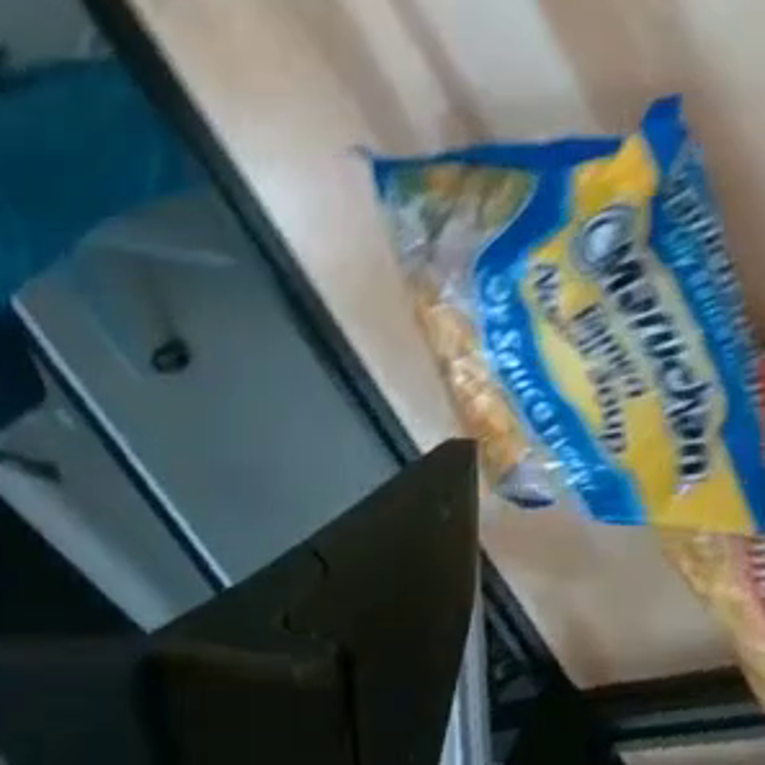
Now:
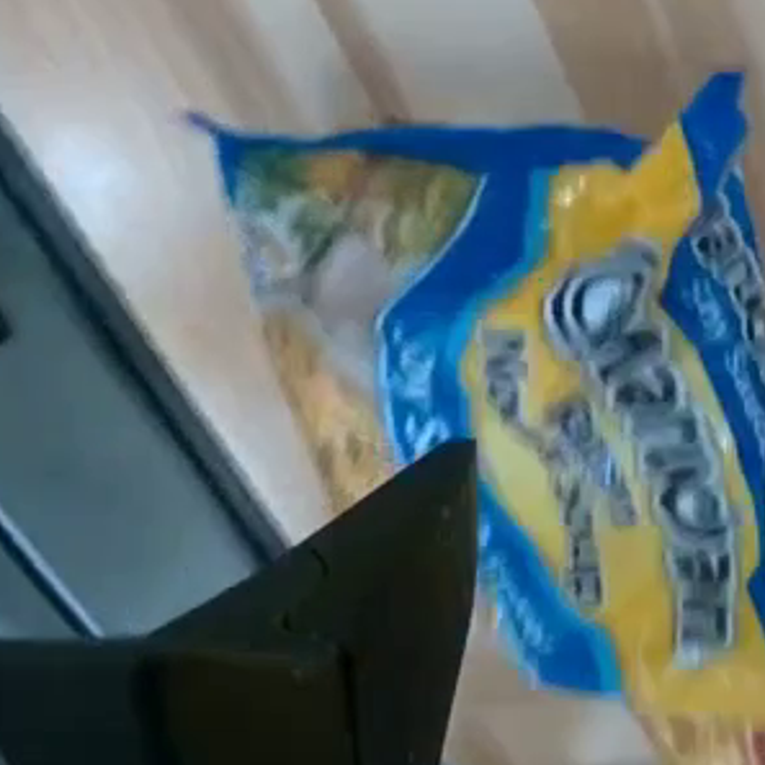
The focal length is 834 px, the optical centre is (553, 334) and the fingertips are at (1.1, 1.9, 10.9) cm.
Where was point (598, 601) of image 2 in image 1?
[624, 450]
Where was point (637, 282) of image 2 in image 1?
[618, 227]
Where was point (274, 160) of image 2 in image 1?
[408, 173]
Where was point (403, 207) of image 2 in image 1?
[487, 196]
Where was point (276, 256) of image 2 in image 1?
[411, 234]
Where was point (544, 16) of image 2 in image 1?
[572, 69]
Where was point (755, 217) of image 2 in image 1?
[723, 190]
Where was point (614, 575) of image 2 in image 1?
[632, 431]
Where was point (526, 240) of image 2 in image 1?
[560, 210]
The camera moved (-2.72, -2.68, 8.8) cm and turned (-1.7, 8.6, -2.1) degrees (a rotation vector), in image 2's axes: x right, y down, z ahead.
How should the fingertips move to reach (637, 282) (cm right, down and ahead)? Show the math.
In image 1: (618, 227)
Lens distortion: small
Without the rotation = (618, 227) rotated by (1.7, -8.6, 2.1) degrees = (497, 202)
Disparity in x = 497 - 637 = -140 px
Pixels from centre = 497 - 553 = -56 px
Depth = (focal length * move right - pixels from centre * move ahead) / disparity = (834 * (-2.72) - (-56) * 8.8) / (-140) = (-2268.48 - (-492.8)) / (-140) = -1775.68 / (-140) = 12.7 cm
Right of the camera = (x - centre x) * depth / focal length = (637 - 553) * 12.7 / 834 = 1.3 cm
Down from the camera = (y - centre y) * depth / focal length = (282 - 334) * 12.7 / 834 = -0.8 cm
From the fingertips = (right, down, depth) - fingertips = (1.3, -0.8, 12.7) - (1.1, 1.9, 10.9) = (0.2, -2.7, 1.8) cm
Would closing now pinch that exact spot? no
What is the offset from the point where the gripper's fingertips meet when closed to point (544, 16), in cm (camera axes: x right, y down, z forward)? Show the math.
In image 1: (572, 69)
Lens distortion: small
Without the rotation = (572, 69) rotated by (1.7, -8.6, 2.1) degrees = (456, 38)
Disparity in x = 456 - 544 = -88 px
Pixels from centre = 456 - 553 = -97 px
Depth = (focal length * move right - pixels from centre * move ahead) / disparity = (834 * (-2.72) - (-97) * 8.8) / (-88) = (-2268.48 - (-853.6)) / (-88) = -1414.88 / (-88) = 16.1 cm
Right of the camera = (x - centre x) * depth / focal length = (544 - 553) * 16.1 / 834 = -0.2 cm
Down from the camera = (y - centre y) * depth / focal length = (16 - 334) * 16.1 / 834 = -6.1 cm
From the fingertips = (right, down, depth) - fingertips = (-0.2, -6.1, 16.1) - (1.1, 1.9, 10.9) = (-1.3, -8.0, 5.2) cm
Would closing now pinch that exact spot? no
